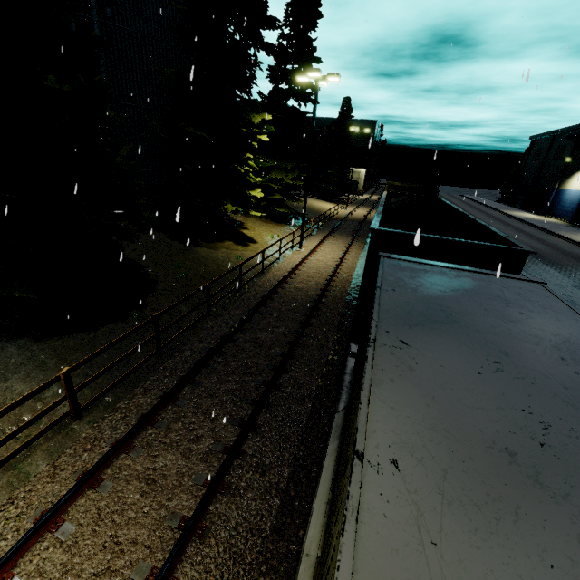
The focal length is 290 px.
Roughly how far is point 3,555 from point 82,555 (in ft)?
3.16

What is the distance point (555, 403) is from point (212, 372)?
24.0ft

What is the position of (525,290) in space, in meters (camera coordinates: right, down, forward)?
(3.35, 0.01, 4.14)

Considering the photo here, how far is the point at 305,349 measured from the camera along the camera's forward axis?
931 centimetres

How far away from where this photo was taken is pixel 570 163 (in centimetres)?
5325

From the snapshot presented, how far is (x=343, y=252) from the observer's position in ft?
65.5

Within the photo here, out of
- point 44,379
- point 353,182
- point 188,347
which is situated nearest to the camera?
point 44,379

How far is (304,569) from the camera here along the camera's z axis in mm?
3072

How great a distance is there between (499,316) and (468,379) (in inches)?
59.3

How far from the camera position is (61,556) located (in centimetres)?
419

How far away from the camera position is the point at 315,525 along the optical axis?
344 centimetres

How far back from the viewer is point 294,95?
74.8ft

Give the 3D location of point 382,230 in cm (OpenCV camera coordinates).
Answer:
(195, -125, 609)

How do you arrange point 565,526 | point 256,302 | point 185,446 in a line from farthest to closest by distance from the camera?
point 256,302 > point 185,446 > point 565,526

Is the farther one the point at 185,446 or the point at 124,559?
the point at 185,446

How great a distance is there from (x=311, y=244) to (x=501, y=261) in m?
16.2

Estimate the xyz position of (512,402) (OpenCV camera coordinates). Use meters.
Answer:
(1.55, 0.78, 2.02)

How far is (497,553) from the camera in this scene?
120 cm

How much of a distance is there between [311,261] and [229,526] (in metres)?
14.3

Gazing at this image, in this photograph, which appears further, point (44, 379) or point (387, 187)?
point (387, 187)

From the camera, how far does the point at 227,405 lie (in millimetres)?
6980

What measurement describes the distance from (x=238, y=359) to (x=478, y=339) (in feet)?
22.6

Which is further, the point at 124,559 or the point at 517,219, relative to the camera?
the point at 517,219
